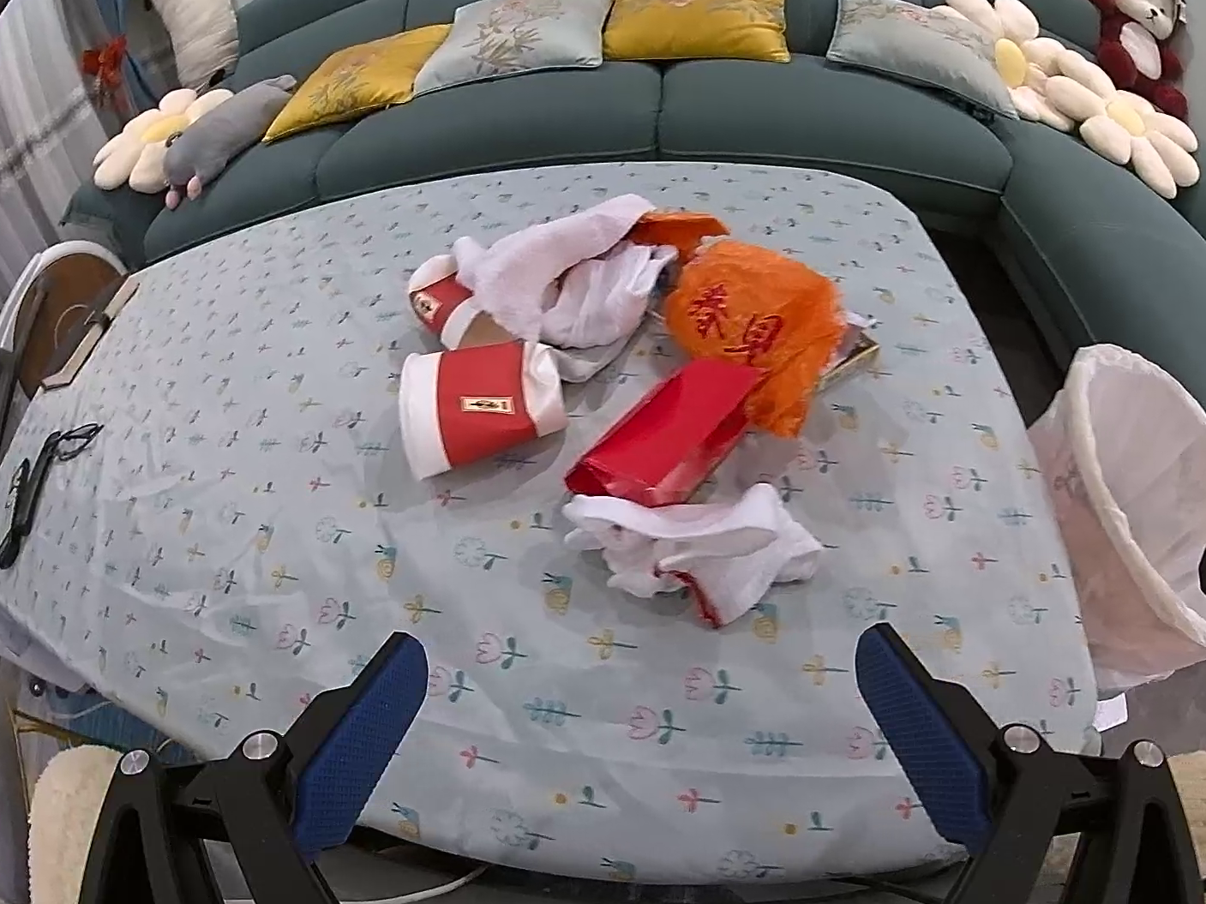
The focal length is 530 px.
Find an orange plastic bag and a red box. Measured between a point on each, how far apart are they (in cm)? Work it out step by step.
Orange plastic bag: at (747, 305), depth ≈ 27.1 cm
Red box: at (680, 433), depth ≈ 23.7 cm
Difference across the image ≈ 8.3 cm
Depth difference = 27.1 - 23.7 = 3.4 cm
Total distance = √(difference across the image² + depth difference²) = √(8.3² + 3.4²) = 9.0 cm
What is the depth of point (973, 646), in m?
0.213
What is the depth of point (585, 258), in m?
0.313
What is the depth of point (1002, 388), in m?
0.297
